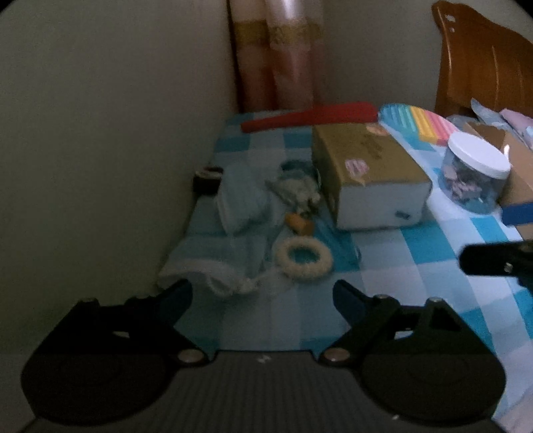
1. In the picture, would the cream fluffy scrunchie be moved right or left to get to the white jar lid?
Right
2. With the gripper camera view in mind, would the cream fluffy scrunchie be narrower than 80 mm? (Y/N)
Y
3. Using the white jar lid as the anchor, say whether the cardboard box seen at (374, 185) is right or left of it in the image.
Left
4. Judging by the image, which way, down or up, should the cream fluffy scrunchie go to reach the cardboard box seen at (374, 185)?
Up
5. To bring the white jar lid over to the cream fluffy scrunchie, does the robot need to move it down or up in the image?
Down
